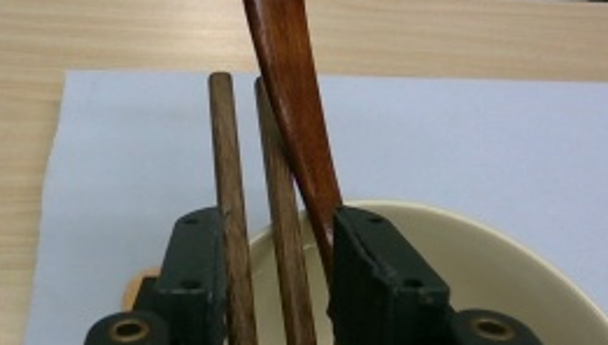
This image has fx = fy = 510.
Input: When you look at this picture and think about how far things are from the camera, which would you say is nearer, pixel 481,320 or pixel 350,52? Tell me briefly.
Output: The closer one is pixel 481,320.
Input: Next, the distance between pixel 467,89 and pixel 385,73. [inches] Tell me briefly.
Output: ~1.9 in
Input: Which is nearer to the camera, would you say: pixel 385,73 or pixel 105,103? Tell me briefly.
Output: Pixel 105,103, it seems.
Input: Tell me the distance from the camera to pixel 138,320. [inches] Tell me briefly.
Output: Estimated at 2.7 in.
Input: Camera-to-pixel 467,89 range? [inches] Tell me briefly.
Output: Looks like 11.0 in.
